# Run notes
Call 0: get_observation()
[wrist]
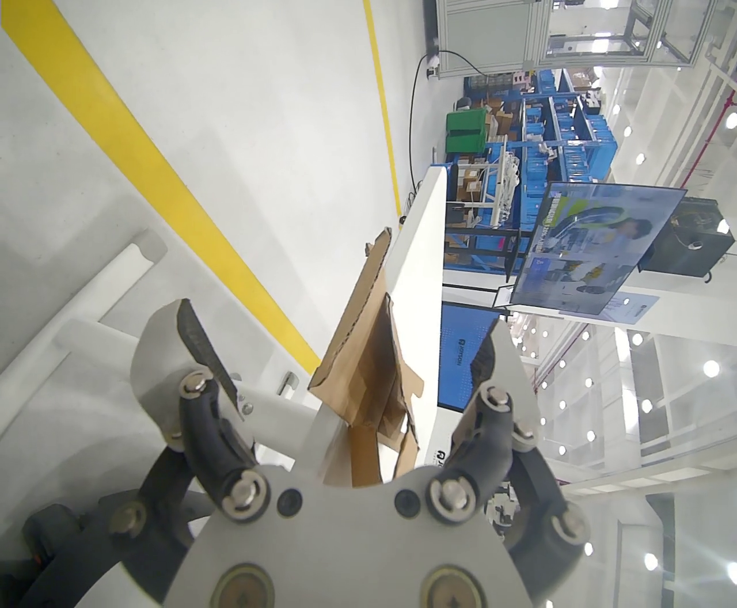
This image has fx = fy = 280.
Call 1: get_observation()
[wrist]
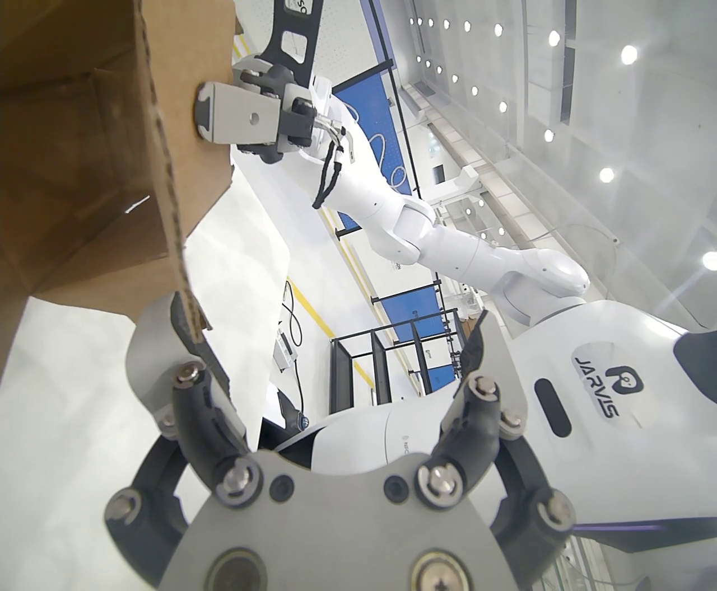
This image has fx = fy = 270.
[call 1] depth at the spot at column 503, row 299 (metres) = 0.53
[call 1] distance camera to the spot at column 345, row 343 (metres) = 2.69
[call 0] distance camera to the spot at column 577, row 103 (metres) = 4.12
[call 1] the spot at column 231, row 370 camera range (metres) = 0.39
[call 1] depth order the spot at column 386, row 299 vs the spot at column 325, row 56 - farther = spot at column 386, row 299
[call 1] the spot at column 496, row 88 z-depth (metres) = 4.28
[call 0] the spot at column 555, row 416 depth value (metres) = 5.14
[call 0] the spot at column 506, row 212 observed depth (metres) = 2.71
